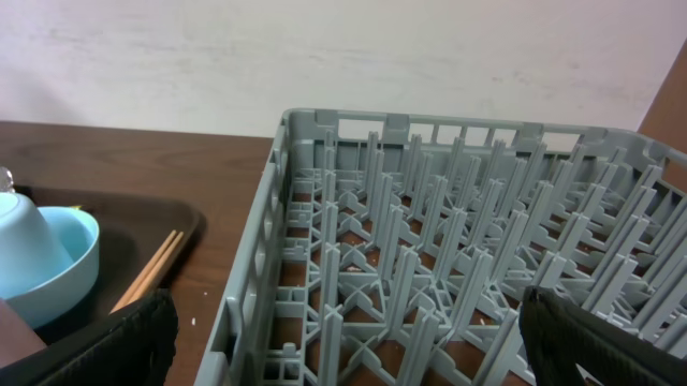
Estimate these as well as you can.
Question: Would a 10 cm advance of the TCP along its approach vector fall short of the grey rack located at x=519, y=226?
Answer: Yes.

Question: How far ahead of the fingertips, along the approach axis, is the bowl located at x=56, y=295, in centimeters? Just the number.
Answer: 12.8

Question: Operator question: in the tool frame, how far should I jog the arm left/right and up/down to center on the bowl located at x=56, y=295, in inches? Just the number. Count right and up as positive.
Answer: (-8.3, -4.2)

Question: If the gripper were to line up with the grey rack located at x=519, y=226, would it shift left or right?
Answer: right

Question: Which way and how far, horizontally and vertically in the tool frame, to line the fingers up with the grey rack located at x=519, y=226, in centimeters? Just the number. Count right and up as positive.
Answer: (15.0, -7.8)

